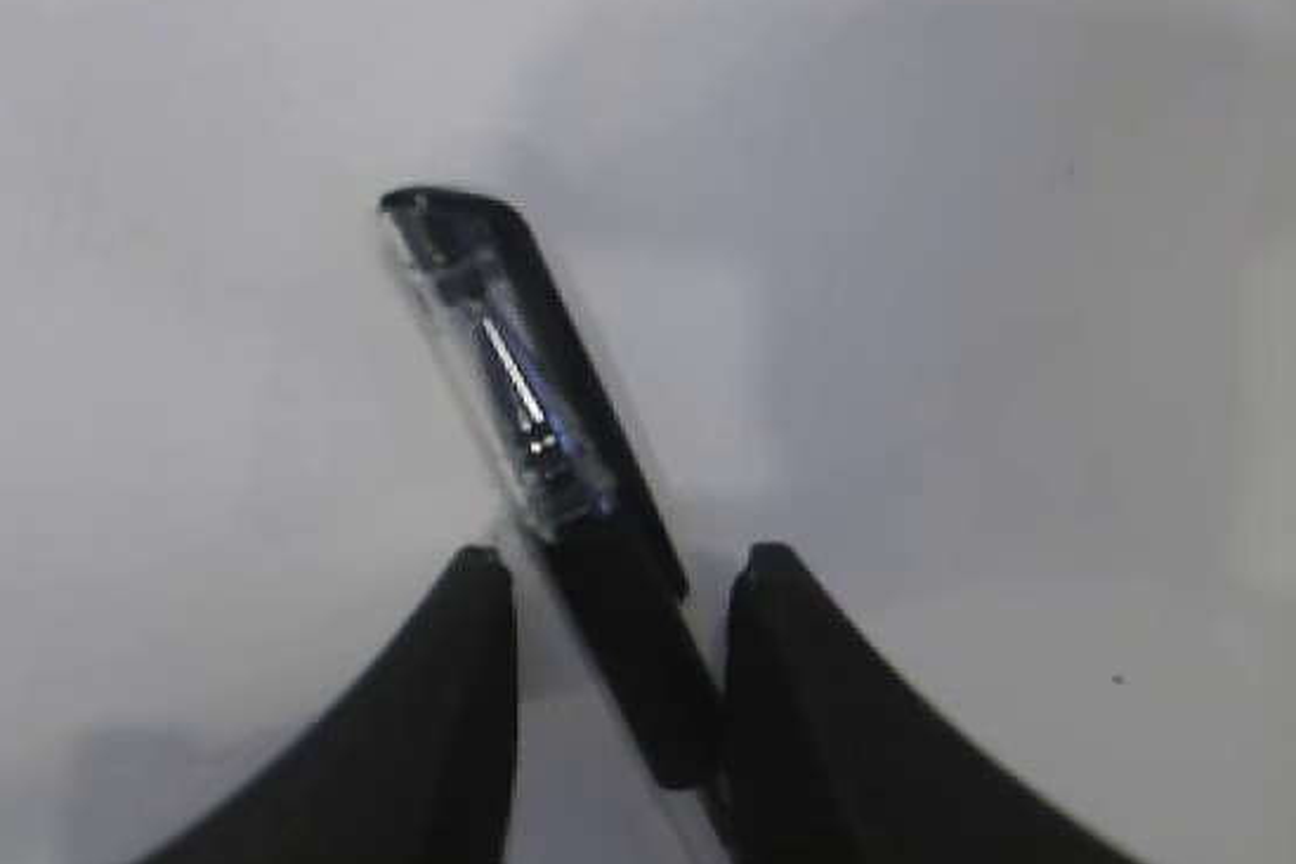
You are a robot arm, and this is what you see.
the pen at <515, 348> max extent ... 7 cm
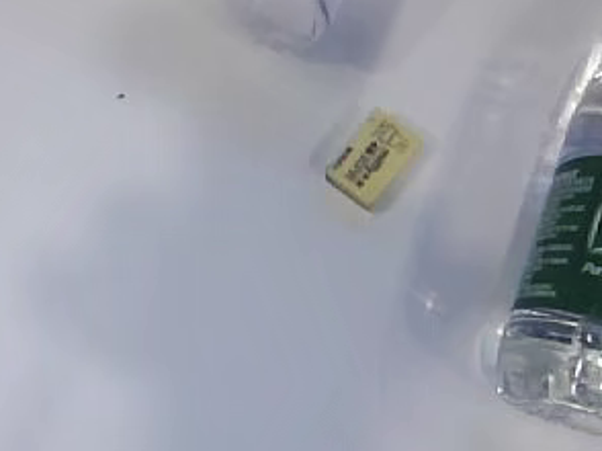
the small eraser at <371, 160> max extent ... 3 cm
